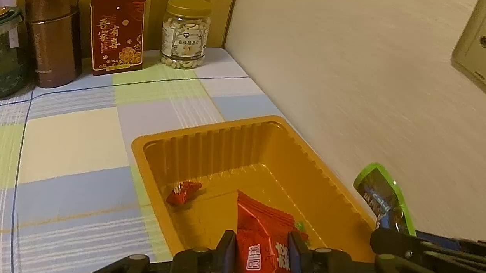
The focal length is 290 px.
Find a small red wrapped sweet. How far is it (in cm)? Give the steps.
Pixel: (183, 192)
Edge pixels: (171, 206), (195, 182)
Span in pixels = sqrt((195 - 171)^2 + (206 - 182)^2) = 34 px
Actual span ≈ 4.1 cm
Depth = focal length * actual span / span in pixels = 290 * 4.1 / 34 = 35.0 cm
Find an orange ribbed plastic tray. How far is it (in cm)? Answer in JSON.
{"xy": [209, 133], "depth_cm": 35.5}
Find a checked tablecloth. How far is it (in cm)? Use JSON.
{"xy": [69, 139], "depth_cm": 36.7}
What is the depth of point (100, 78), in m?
0.489
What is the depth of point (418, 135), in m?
0.319
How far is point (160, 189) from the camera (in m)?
0.338
